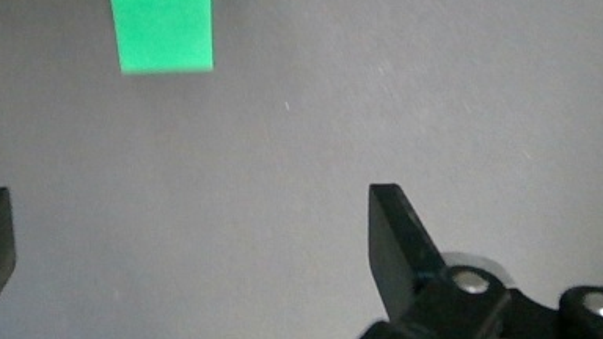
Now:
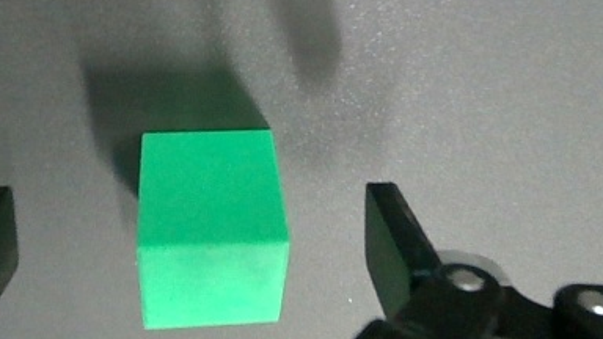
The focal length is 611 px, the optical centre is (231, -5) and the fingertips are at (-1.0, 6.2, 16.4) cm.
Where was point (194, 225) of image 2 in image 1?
out of view
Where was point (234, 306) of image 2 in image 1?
[181, 53]
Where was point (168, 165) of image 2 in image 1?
out of view
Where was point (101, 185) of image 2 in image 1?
out of view
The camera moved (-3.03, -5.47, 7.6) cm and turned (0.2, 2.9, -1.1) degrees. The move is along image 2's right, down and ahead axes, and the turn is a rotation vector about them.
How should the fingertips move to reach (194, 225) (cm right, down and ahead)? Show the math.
In image 1: out of view, so can't triangulate
Depth ≈ 13.7 cm
Right of the camera = (x − centre x) × depth / focal length = (194 − 231) × 13.7 / 611 = -0.8 cm
Down from the camera = (y − centre y) × depth / focal length = (225 − (-5)) × 13.7 / 611 = 5.2 cm
From the fingertips = (right, down, depth) − fingertips = (-0.8, 5.2, 13.7) − (-1.0, 6.2, 16.4) = (0.2, -1.0, -2.7) cm
Between the fingers? maybe
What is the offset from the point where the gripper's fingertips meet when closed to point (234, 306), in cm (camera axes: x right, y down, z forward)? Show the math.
In image 1: (181, 53)
Lens distortion: small
With the camera's turn undone = (181, 53) rotated by (-0.2, -2.9, 1.1) degrees = (149, 54)
Parallax in y = 54 − 306 = -252 px
Pixels from centre = 54 − (-5) = 59 px
Depth = (focal length × move down − pixels from centre × move ahead) / parallax = (611 × (-5.47) − 59 × 7.6) / (-252) = (-3342.17 − 448.4) / (-252) = -3790.57 / (-252) = 15.0 cm
Right of the camera = (x − centre x) × depth / focal length = (234 − 231) × 15.0 / 611 = 0.1 cm
Down from the camera = (y − centre y) × depth / focal length = (306 − (-5)) × 15.0 / 611 = 7.6 cm
From the fingertips = (right, down, depth) − fingertips = (0.1, 7.6, 15.0) − (-1.0, 6.2, 16.4) = (1.1, 1.4, -1.4) cm
Between the fingers? maybe
